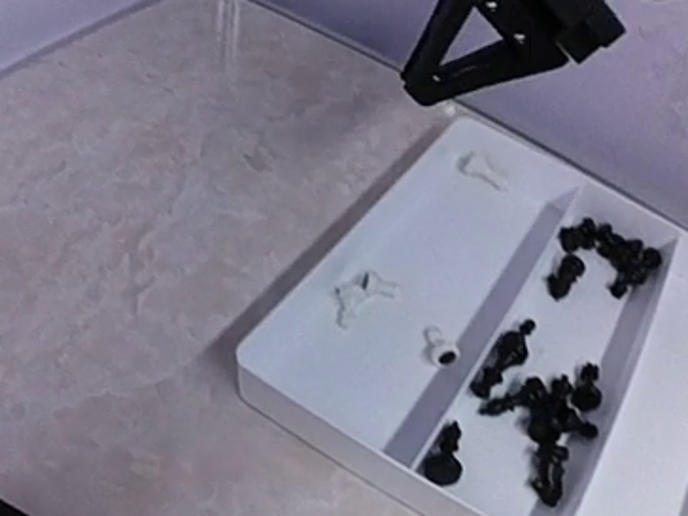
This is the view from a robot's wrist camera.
**Question:** I'm trying to figure out if point (193, 462) or point (550, 222) is closer to the camera. Which?
**Answer:** point (193, 462)

**Question:** Tell me how far into the scene point (607, 473) sits, measured from the camera. I need it in centimetres.
**Answer:** 33.7

**Question:** what is distance of point (329, 431) to the camera
I need it in centimetres.
**Answer:** 31.1

